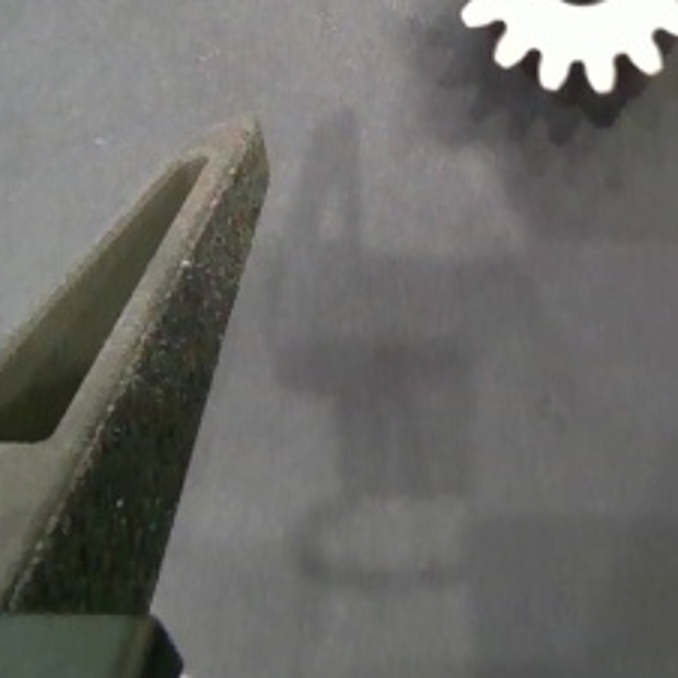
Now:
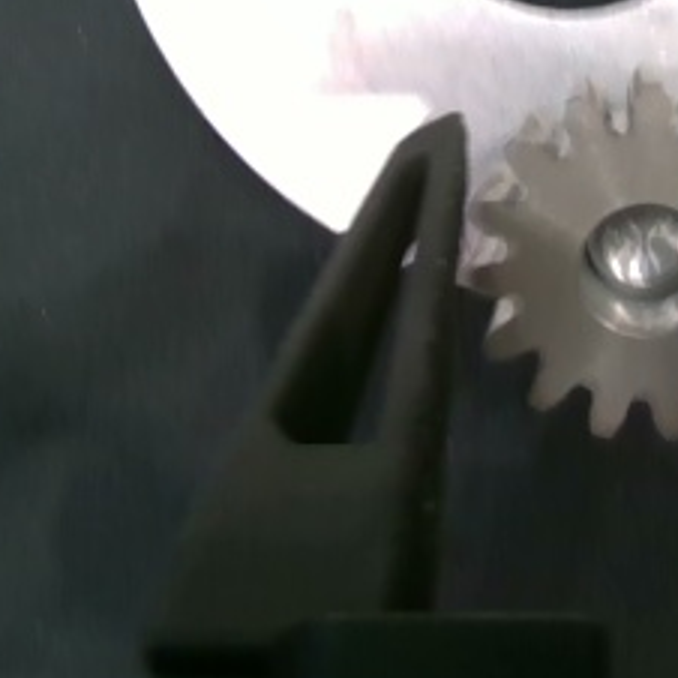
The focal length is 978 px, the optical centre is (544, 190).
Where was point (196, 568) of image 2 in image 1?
on the gripper
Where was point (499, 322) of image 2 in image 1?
on the gripper
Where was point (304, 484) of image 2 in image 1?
on the gripper
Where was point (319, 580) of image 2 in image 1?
on the gripper
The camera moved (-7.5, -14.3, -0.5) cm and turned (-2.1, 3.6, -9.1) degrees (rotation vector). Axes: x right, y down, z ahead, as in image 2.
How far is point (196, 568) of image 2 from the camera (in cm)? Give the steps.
In image 1: it moves with the camera, so can't triangulate
Depth by eye ≈ 6.7 cm
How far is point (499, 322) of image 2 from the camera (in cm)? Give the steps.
In image 1: it moves with the camera, so can't triangulate
Depth by eye ≈ 11.2 cm
